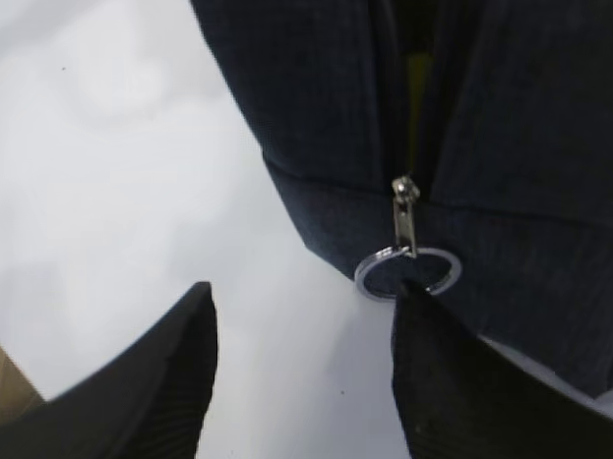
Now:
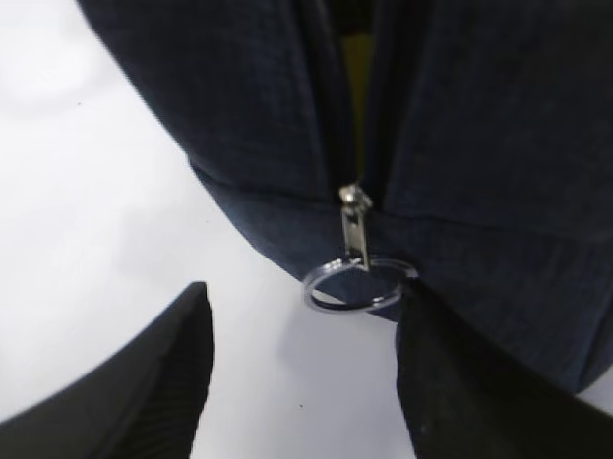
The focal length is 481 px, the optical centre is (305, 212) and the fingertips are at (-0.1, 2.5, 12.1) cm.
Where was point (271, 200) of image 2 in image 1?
[331, 190]
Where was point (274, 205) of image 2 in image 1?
[333, 195]
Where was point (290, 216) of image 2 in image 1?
[347, 206]
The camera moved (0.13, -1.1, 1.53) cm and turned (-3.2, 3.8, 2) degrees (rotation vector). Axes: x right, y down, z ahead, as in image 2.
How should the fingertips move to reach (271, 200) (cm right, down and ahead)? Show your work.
Match in image 1: (331, 190)
Lens distortion: small
Without the rotation = (331, 190) rotated by (3.2, -3.8, -2) degrees = (298, 163)
Parallax in y = 163 - 200 = -37 px
Pixels from centre = 163 - 212 = -49 px
Depth = (focal length · move down - pixels from centre · move ahead) / parallax = (481 · (-1.1) - (-49) · 1.53) / (-37) = (-529.1 - (-74.97)) / (-37) = -454.13 / (-37) = 12.3 cm
Right of the camera = (x - centre x) · depth / focal length = (271 - 305) · 12.3 / 481 = -0.9 cm
Down from the camera = (y - centre y) · depth / focal length = (200 - 212) · 12.3 / 481 = -0.3 cm
Offset = (right, down, depth) - fingertips = (-0.9, -0.3, 12.3) - (-0.1, 2.5, 12.1) = (-0.8, -2.8, 0.2) cm
Is that point where the fingertips would close? no
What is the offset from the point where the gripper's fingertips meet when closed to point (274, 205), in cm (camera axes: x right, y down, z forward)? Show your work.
Match in image 1: (333, 195)
Lens distortion: small
Without the rotation = (333, 195) rotated by (3.2, -3.8, -2) degrees = (300, 168)
Parallax in y = 168 - 205 = -37 px
Pixels from centre = 168 - 212 = -44 px
Depth = (focal length · move down - pixels from centre · move ahead) / parallax = (481 · (-1.1) - (-44) · 1.53) / (-37) = (-529.1 - (-67.32)) / (-37) = -461.78 / (-37) = 12.5 cm
Right of the camera = (x - centre x) · depth / focal length = (274 - 305) · 12.5 / 481 = -0.8 cm
Down from the camera = (y - centre y) · depth / focal length = (205 - 212) · 12.5 / 481 = -0.2 cm
Offset = (right, down, depth) - fingertips = (-0.8, -0.2, 12.5) - (-0.1, 2.5, 12.1) = (-0.7, -2.7, 0.4) cm
Is that point where the fingertips would close? no
